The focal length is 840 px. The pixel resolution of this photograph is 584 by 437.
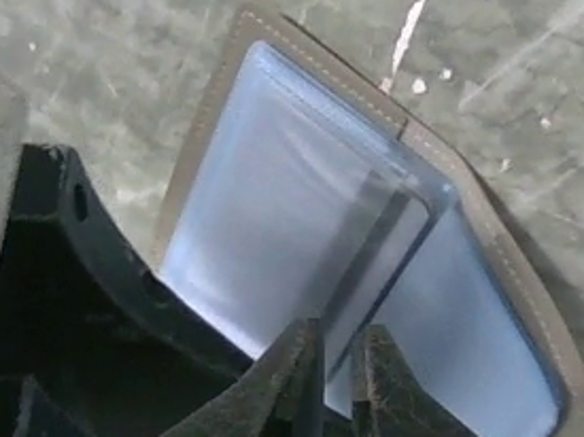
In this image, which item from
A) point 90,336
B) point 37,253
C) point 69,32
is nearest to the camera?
point 37,253

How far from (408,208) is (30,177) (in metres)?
0.10

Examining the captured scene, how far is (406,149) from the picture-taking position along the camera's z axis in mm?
219

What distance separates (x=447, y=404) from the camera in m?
0.23

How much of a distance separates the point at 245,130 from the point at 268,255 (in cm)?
4.0

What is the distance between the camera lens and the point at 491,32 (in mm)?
194

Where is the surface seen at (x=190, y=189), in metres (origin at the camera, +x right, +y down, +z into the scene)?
(-0.033, -0.009, 0.284)

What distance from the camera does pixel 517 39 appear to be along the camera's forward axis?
190 mm

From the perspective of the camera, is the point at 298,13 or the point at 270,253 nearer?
the point at 298,13

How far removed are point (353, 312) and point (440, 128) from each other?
6.5cm

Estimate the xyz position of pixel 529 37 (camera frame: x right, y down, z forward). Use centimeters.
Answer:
(5.5, -4.2, 18.8)

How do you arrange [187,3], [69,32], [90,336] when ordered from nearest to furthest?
1. [90,336]
2. [187,3]
3. [69,32]

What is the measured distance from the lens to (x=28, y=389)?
0.13 meters

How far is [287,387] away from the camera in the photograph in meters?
0.11

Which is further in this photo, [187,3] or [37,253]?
[187,3]

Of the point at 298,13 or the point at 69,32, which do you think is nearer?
the point at 298,13

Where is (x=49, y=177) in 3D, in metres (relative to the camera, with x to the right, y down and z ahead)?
(-0.043, -0.007, 0.154)

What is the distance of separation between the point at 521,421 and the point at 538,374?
0.050ft

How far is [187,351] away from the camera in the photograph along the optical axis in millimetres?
193

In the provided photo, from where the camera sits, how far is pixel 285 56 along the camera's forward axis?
9.47 inches

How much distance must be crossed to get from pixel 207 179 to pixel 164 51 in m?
0.04

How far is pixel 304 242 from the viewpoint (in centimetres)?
25.4

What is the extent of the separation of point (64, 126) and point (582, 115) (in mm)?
207
